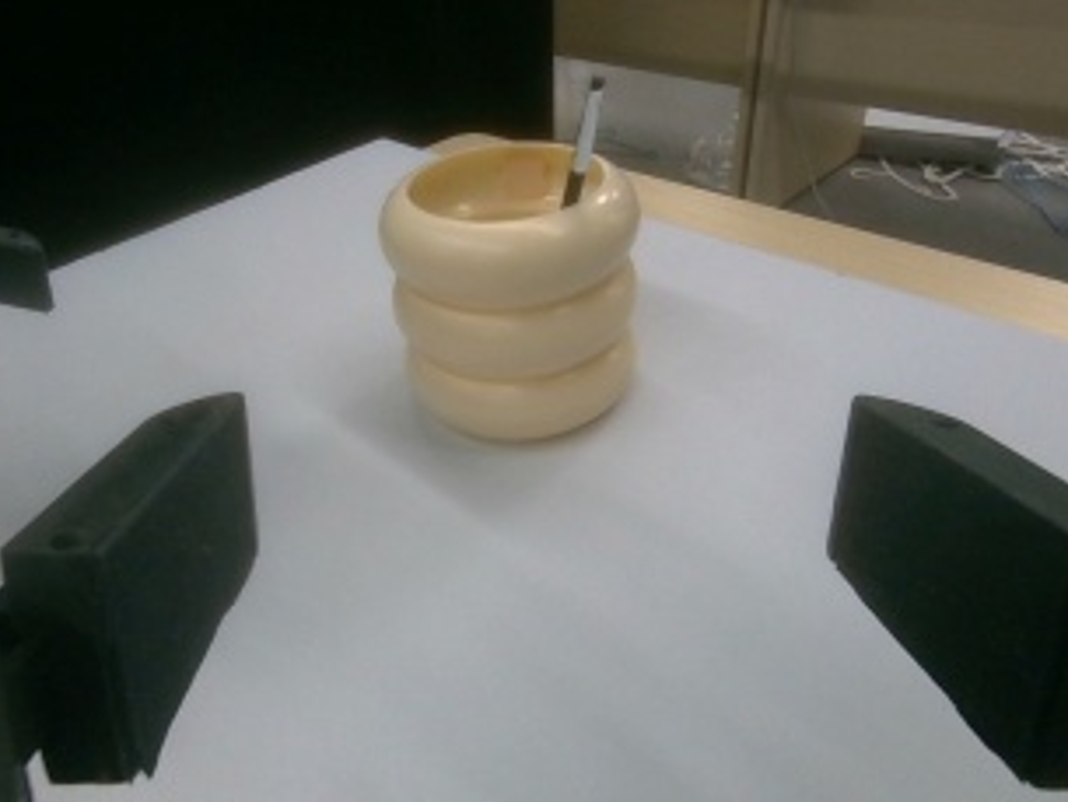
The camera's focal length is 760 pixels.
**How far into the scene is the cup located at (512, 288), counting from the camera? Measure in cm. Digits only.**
27.2

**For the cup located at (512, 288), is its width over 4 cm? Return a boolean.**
true

